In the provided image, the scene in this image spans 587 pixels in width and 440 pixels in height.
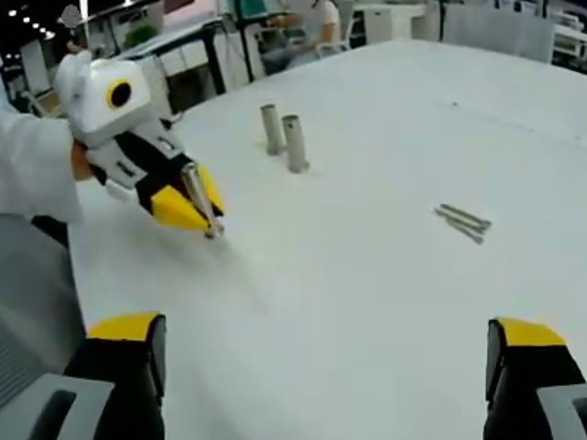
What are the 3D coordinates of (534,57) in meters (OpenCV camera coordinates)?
(0.783, -0.507, 0.675)

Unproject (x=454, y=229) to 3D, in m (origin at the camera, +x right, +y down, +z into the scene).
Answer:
(0.140, 0.011, 0.246)

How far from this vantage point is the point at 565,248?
0.194m

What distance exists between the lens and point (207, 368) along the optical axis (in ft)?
0.626

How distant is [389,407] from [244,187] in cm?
27.4

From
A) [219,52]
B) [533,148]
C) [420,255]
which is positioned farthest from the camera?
[219,52]

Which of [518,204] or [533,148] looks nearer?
[518,204]

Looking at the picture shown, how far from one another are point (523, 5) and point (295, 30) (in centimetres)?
392.1

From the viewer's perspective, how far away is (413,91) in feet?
1.687

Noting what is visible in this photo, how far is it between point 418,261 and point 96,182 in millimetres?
492

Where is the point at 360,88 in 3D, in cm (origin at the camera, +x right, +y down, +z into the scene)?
(13.1, -25.9, 56.5)

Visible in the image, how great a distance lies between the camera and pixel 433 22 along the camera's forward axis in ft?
9.936

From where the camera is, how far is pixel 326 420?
153 mm

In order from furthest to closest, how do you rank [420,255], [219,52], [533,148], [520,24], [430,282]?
1. [219,52]
2. [520,24]
3. [533,148]
4. [420,255]
5. [430,282]

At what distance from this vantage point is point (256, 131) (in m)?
0.473

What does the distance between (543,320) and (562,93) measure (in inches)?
24.34

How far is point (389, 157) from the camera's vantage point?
1.155 feet

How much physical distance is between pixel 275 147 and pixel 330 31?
1966 millimetres

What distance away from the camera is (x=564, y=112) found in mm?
380

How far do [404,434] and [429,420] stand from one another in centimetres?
1.7

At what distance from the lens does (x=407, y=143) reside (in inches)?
14.67

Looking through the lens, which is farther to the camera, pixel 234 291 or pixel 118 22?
pixel 118 22
